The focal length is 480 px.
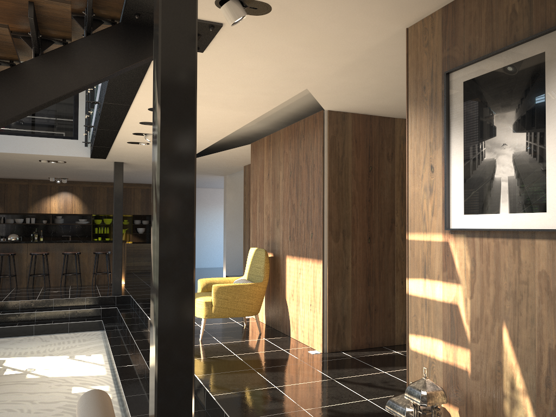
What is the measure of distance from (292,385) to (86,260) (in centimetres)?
854

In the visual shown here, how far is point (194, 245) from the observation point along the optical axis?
7.34 feet

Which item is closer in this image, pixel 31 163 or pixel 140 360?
pixel 140 360

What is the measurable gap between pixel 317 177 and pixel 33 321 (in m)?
6.35

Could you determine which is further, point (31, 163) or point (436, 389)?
point (31, 163)

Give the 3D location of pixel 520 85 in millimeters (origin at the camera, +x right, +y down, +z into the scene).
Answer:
(1165, -623, 2313)

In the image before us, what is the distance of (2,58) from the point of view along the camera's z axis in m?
2.81

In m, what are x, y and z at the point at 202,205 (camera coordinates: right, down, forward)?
(-2.55, -0.32, 16.31)

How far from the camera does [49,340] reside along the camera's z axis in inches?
319

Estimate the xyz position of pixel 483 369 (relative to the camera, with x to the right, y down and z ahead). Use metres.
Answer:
(1.08, 0.81, 2.53)

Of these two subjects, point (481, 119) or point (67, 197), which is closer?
point (481, 119)

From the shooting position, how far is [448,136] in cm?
275

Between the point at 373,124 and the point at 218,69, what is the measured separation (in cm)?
226

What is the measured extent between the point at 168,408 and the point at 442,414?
1608 millimetres

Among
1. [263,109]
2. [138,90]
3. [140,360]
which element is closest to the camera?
[138,90]

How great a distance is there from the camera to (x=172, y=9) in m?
2.22

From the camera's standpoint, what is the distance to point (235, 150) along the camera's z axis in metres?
8.26

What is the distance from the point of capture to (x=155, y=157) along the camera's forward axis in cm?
225

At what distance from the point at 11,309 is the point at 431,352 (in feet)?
27.5

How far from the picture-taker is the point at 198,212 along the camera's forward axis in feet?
53.3

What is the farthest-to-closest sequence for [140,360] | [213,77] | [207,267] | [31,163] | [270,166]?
[207,267] > [31,163] > [270,166] > [140,360] > [213,77]

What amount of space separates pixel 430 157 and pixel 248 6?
55.8 inches

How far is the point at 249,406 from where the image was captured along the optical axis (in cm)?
371
